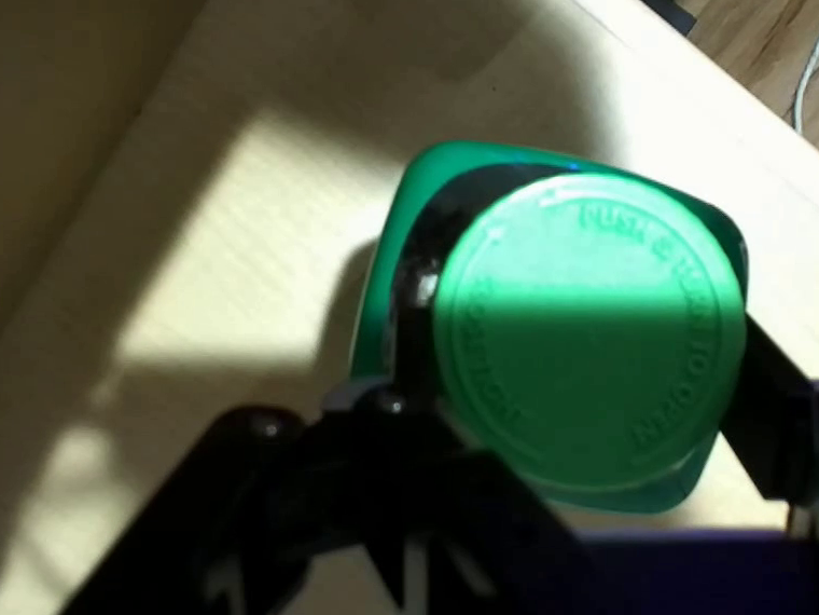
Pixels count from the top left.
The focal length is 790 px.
Q1. Before I do anything, I need to know how wide the bright green lid seen at 592,324 is. Use inches. Just the number.
A1. 2.2

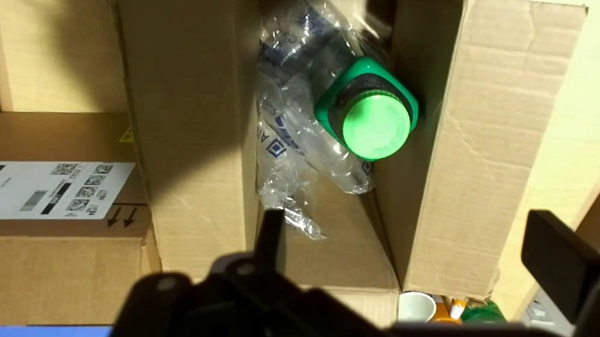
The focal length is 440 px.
Q2. Before I do anything, I need to know how wide the round green screw cap seen at 377,121 is. Use inches. Just the number.
A2. 2.2

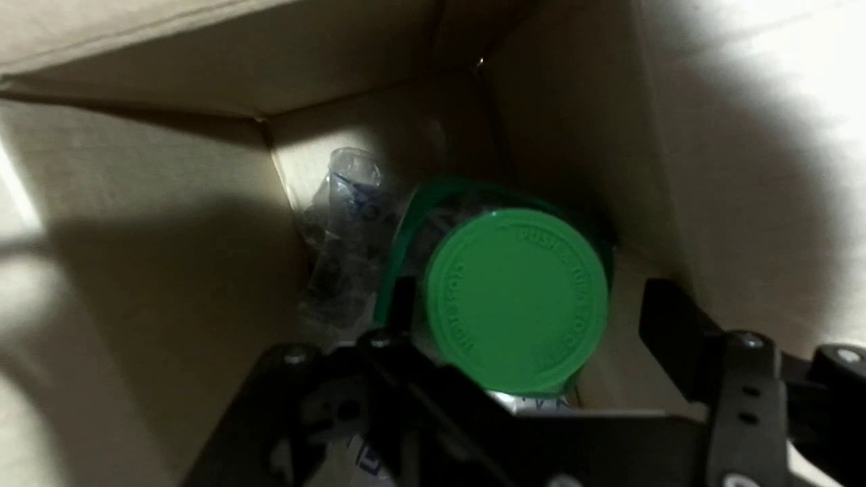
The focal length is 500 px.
Q3. Before I do anything, I need to know how wide the lid seen at 515,272 is. Use inches. Just the number.
A3. 2.1

